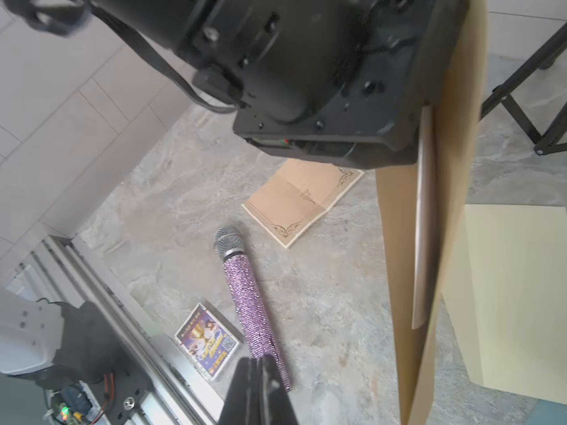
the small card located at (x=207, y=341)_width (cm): 9
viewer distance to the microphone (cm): 42
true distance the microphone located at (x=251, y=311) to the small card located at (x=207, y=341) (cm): 8
